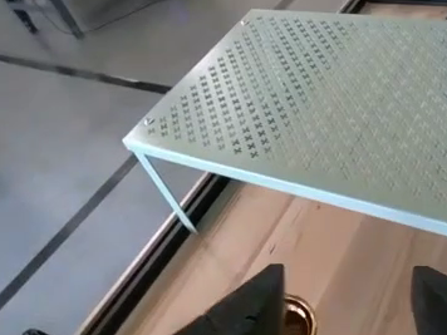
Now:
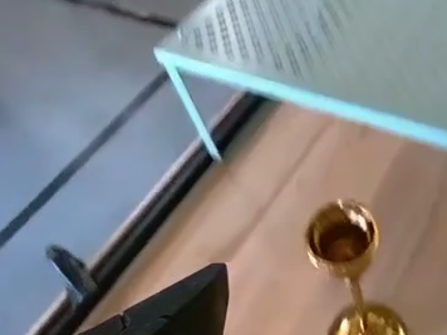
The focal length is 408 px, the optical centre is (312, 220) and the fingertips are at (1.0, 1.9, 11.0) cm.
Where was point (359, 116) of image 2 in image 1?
[312, 195]
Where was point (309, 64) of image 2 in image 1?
[266, 146]
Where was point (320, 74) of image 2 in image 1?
[277, 155]
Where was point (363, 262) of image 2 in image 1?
out of view
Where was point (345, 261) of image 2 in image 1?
out of view
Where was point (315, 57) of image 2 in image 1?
[271, 140]
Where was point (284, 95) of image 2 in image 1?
[242, 178]
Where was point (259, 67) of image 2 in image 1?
[219, 153]
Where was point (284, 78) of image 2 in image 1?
[241, 163]
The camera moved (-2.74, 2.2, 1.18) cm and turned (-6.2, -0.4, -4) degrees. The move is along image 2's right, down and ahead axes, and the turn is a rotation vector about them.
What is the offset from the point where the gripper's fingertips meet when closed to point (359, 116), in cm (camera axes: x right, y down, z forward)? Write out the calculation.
Same point in image 1: (312, 195)
Lens distortion: small
Without the rotation = (312, 195) rotated by (6.2, 0.4, 4) degrees = (318, 150)
Disparity in x = 318 − 359 = -41 px
Pixels from centre = 318 − 312 = 6 px
Depth = (focal length × move right − pixels from centre × move ahead) / disparity = (408 × (-2.74) − 6 × 1.18) / (-41) = (-1117.92 − 7.08) / (-41) = -1125 / (-41) = 27.4 cm
Right of the camera = (x − centre x) × depth / focal length = (359 − 312) × 27.4 / 408 = 3.2 cm
Down from the camera = (y − centre y) × depth / focal length = (116 − 220) × 27.4 / 408 = -7.0 cm
From the fingertips = (right, down, depth) − fingertips = (3.2, -7.0, 27.4) − (1.0, 1.9, 11.0) = (2.2, -8.9, 16.4) cm
Between the fingers? no
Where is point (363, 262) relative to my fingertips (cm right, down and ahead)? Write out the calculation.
Same point in image 1: out of view, so can't triangulate
Estimated depth ≈ 18.1 cm
Right of the camera = (x − centre x) × depth / focal length = (363 − 312) × 18.1 / 408 = 2.3 cm
Down from the camera = (y − centre y) × depth / focal length = (262 − 220) × 18.1 / 408 = 1.9 cm
From the fingertips = (right, down, depth) − fingertips = (2.3, 1.9, 18.1) − (1.0, 1.9, 11.0) = (1.3, 0.0, 7.1) cm
Between the fingers? no
